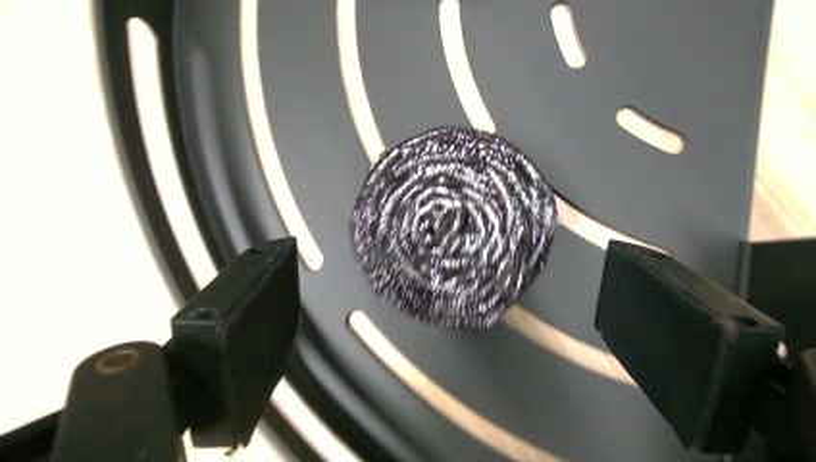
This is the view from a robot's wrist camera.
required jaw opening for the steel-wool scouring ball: 2 inches.
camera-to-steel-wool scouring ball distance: 5 inches.
